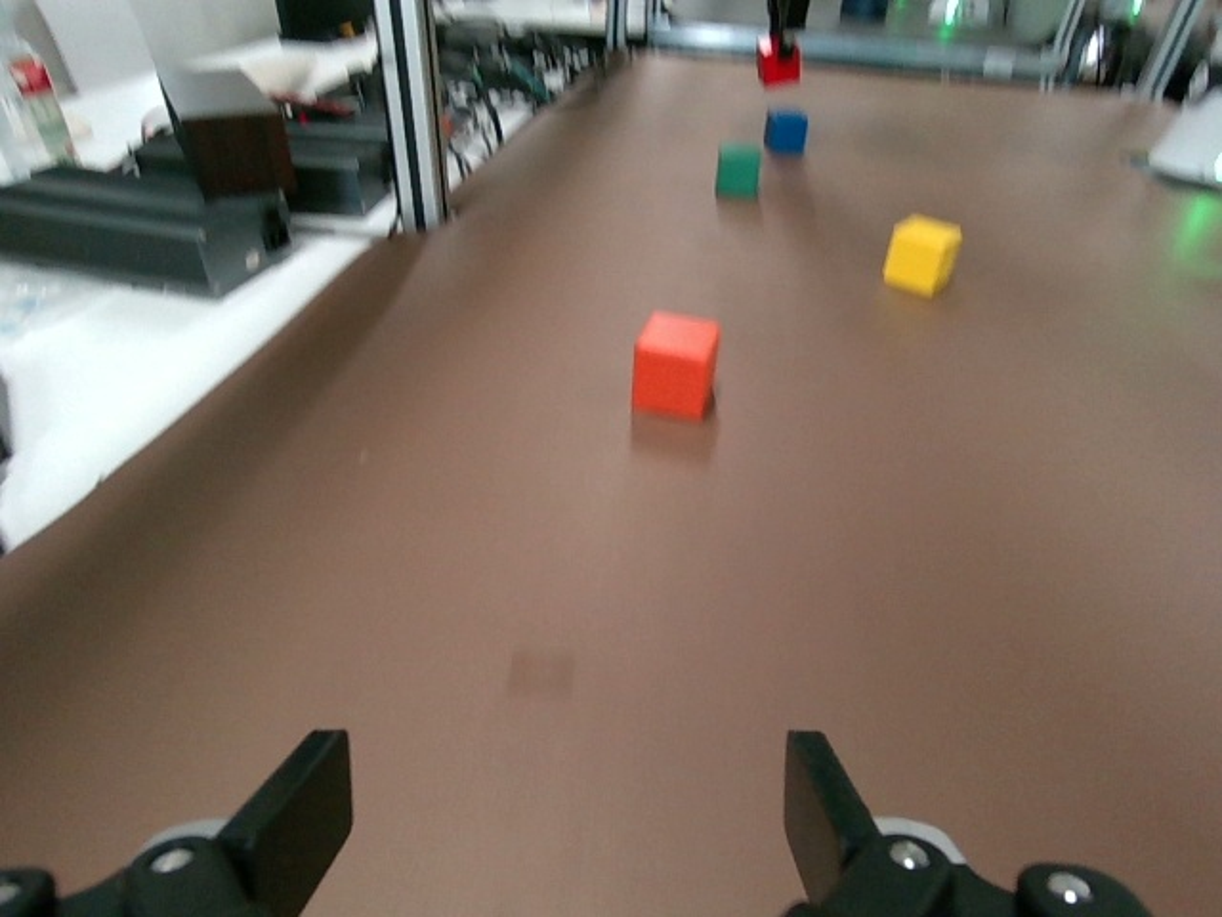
If the orange cube seen at column 676, row 344 and the blue block seen at column 787, row 125 were slid sideways until both sat on one line of sight from the camera, which would be hidden behind the other, the orange cube seen at column 676, row 344 or the blue block seen at column 787, row 125?

The blue block

Packing a shelf left to right in the order shown in the photo, does the yellow cube seen at column 923, row 253 go in after or before the orange cube seen at column 676, row 344?

After

From the camera's viewpoint, on which side of the orange cube seen at column 676, row 344 is the yellow cube seen at column 923, row 253 located: right or left?

Right

Under the rule 'ignore the blue block seen at column 787, row 125 unless it is the farther of it and the yellow cube seen at column 923, row 253 from the lens', is the blue block seen at column 787, row 125 ignored?

No

